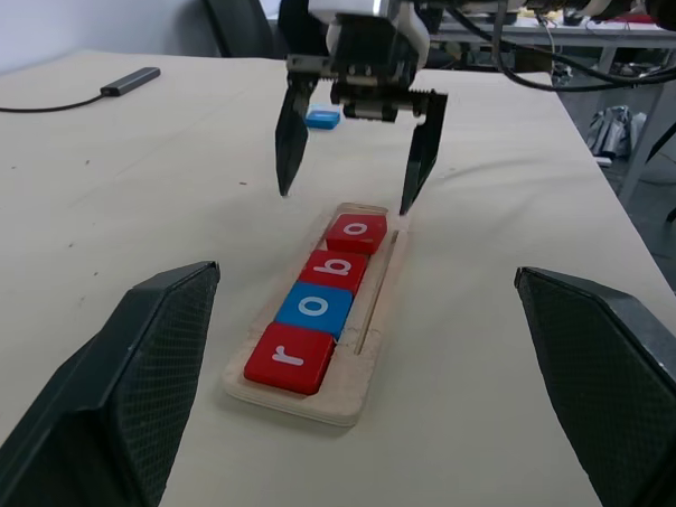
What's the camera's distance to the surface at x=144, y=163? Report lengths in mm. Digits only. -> 398
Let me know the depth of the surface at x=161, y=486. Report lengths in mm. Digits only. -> 71
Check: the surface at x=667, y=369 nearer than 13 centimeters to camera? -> Yes
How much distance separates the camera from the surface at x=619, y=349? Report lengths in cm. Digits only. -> 6.8
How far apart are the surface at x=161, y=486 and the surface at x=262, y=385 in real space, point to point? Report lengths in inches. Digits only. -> 5.0
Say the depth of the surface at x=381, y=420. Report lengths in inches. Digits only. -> 7.4
